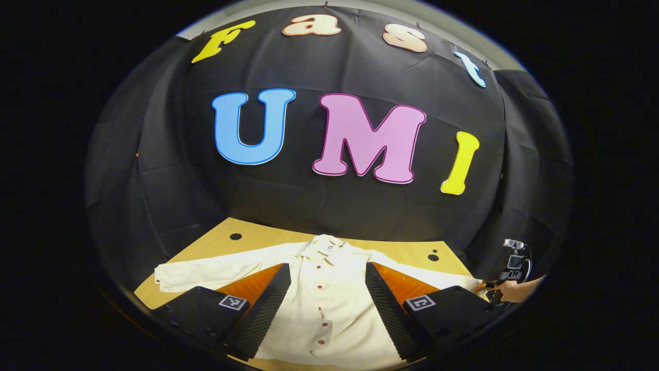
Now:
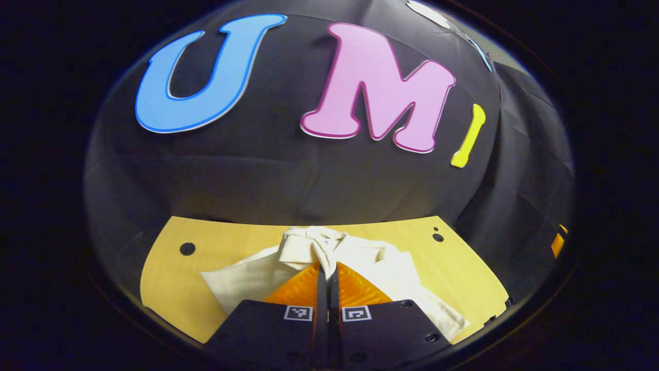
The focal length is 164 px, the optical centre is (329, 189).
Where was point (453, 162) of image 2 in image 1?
[443, 189]
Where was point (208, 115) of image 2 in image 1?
[263, 158]
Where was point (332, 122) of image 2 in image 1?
[330, 166]
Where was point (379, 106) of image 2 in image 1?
[358, 153]
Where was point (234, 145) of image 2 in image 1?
[276, 176]
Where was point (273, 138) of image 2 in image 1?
[298, 174]
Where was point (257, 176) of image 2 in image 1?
[289, 196]
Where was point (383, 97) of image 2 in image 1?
[361, 146]
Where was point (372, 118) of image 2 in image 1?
[355, 162]
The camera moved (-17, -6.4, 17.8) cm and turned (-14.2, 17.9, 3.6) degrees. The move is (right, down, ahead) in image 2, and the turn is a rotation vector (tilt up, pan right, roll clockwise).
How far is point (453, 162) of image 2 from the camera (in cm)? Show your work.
Match in image 1: (443, 189)
Lens distortion: too large to triangulate
Depth by eye: about 42.8 cm
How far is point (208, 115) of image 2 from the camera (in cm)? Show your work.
Match in image 1: (263, 158)
Lens distortion: too large to triangulate
Depth by eye: about 21.8 cm
